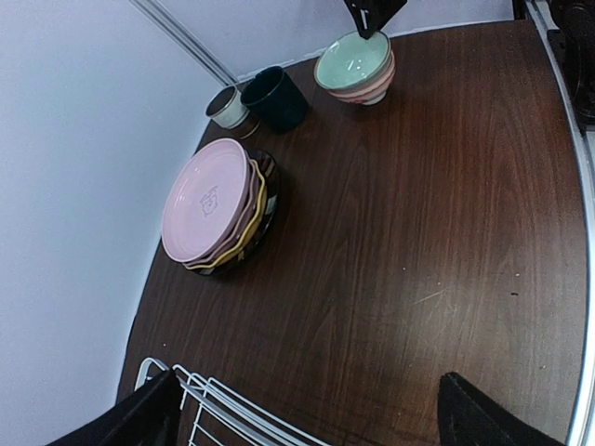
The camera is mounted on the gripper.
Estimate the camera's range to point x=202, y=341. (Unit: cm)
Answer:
approximately 43.4 cm
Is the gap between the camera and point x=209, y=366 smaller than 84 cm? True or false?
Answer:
true
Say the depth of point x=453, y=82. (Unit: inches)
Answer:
approximately 14.7 in
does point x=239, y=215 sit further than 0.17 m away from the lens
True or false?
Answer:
true
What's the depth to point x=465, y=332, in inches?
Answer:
approximately 10.2 in
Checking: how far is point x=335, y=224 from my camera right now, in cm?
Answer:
approximately 39.0 cm
